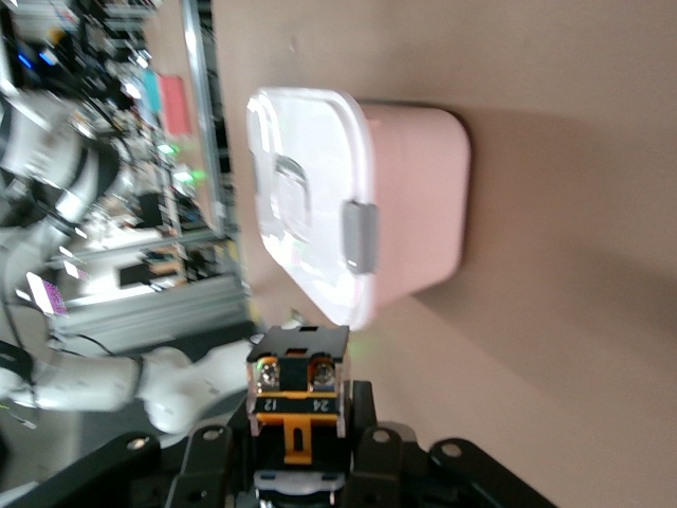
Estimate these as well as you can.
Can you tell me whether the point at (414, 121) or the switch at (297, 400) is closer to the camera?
the switch at (297, 400)
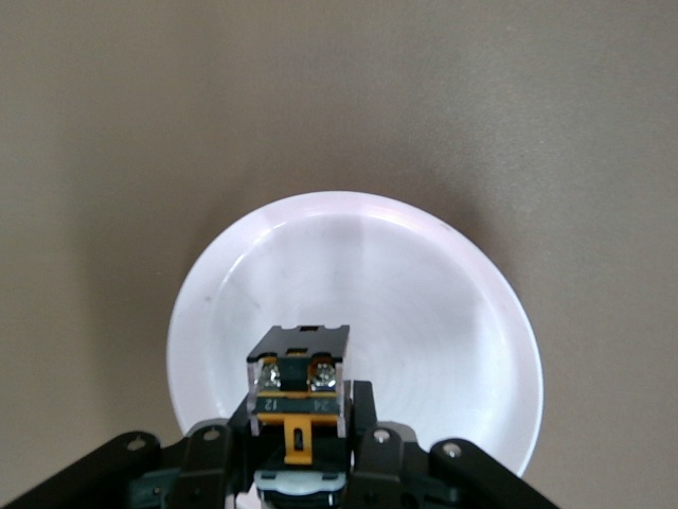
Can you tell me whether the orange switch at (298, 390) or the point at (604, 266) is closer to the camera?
the orange switch at (298, 390)
